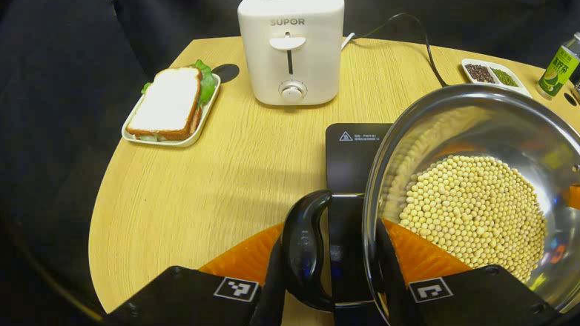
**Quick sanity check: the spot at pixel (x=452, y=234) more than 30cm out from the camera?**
no

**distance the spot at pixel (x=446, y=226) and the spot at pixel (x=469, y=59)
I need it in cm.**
43.2cm

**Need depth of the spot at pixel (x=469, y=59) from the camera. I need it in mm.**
346mm

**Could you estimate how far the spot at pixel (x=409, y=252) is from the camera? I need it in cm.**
9.8cm

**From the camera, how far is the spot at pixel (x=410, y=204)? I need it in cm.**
17.7cm

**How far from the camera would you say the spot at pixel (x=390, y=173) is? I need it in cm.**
15.7cm

